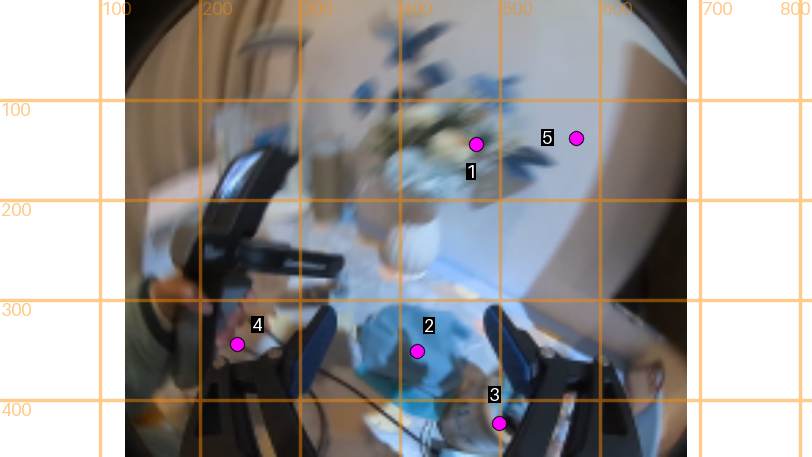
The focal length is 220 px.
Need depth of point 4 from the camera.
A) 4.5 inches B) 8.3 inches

B

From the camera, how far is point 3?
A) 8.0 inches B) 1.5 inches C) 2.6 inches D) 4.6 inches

D

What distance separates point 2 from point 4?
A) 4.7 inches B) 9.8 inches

B

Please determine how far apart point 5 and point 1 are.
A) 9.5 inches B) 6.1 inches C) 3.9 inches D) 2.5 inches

B

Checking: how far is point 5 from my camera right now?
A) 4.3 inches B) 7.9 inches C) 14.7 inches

B

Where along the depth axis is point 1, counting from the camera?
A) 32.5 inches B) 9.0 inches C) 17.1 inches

B

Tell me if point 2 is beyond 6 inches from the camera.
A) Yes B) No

A

